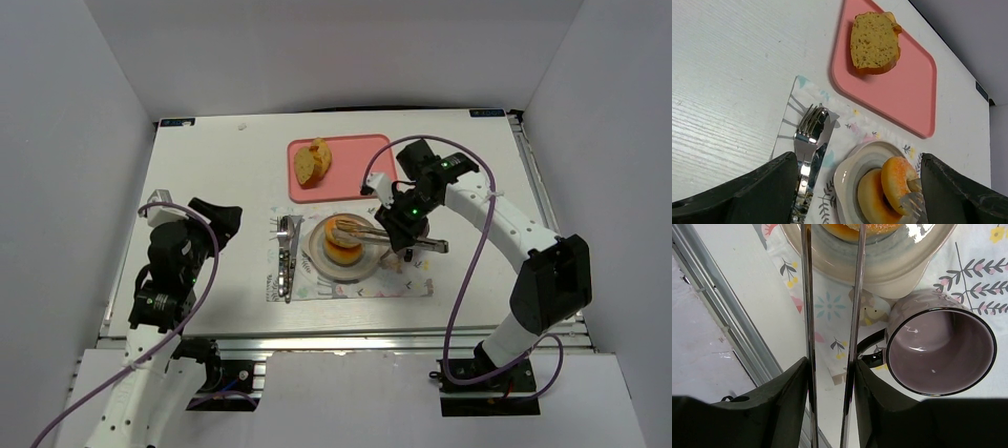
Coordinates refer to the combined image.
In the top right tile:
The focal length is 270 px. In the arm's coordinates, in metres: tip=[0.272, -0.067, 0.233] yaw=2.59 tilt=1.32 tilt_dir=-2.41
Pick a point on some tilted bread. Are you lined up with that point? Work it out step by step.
Tilted bread: pixel (898, 179)
Spot straight below the gripper: (718, 184)
Offset right in the image ~ 0.214 m
Offset up in the image ~ 0.018 m
Image right, in the arm's axes = (cos(yaw), sin(yaw)) = (cos(2.59), sin(2.59)) = (-0.852, 0.524)
Image up, in the arm's axes = (-sin(yaw), cos(yaw)) = (-0.524, -0.852)
Move = offset right * image right + offset up * image up = 0.214 * (-0.852, 0.524) + 0.018 * (-0.524, -0.852) = (-0.192, 0.097) m
Goal = tip + move = (0.272, -0.067) + (-0.192, 0.097) = (0.080, 0.030) m
Distance to move = sqrt((-0.192)**2 + 0.097**2) = 0.215 m
Lined up (within 0.02 m)? 0.215 >= 0.02, so no
